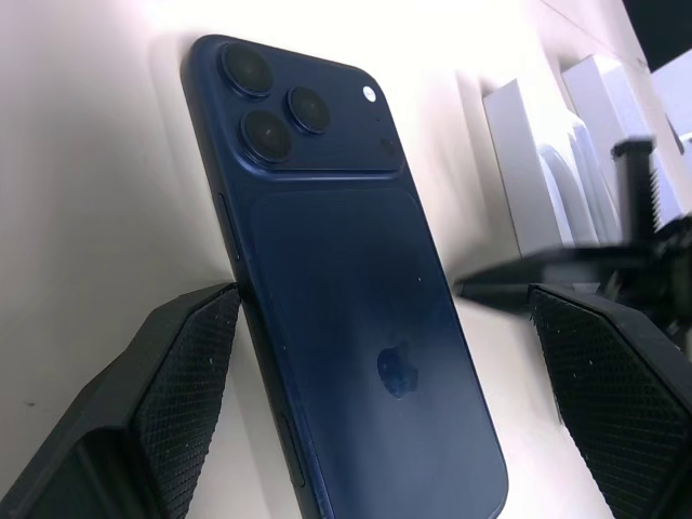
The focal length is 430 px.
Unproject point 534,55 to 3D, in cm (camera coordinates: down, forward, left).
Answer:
(-15.0, 30.6, -13.8)

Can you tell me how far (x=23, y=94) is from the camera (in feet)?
0.28

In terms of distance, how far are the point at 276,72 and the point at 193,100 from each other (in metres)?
0.02

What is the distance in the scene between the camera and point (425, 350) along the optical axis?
12.6cm

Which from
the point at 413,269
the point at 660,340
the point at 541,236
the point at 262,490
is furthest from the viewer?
the point at 541,236

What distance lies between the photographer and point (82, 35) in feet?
0.32

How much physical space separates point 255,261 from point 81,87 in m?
0.05

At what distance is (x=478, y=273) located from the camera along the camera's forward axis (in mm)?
158

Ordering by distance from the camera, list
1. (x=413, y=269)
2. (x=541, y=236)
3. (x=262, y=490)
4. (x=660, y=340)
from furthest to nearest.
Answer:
(x=541, y=236), (x=413, y=269), (x=262, y=490), (x=660, y=340)

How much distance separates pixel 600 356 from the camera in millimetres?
73

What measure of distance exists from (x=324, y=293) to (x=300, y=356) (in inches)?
0.69

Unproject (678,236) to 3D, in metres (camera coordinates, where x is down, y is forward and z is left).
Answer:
(-0.009, 0.153, -0.122)

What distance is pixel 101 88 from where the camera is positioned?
0.10 m

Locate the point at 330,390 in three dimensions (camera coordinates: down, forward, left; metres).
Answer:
(0.030, 0.098, 0.003)

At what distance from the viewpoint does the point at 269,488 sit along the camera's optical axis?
0.09 m

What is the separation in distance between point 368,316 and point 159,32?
92mm

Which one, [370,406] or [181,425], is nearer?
[181,425]

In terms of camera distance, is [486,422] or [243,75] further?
[486,422]

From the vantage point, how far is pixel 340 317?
0.11 m

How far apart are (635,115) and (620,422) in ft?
1.31

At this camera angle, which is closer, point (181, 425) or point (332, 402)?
point (181, 425)

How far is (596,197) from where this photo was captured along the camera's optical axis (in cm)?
25.2

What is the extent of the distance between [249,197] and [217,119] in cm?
2.1
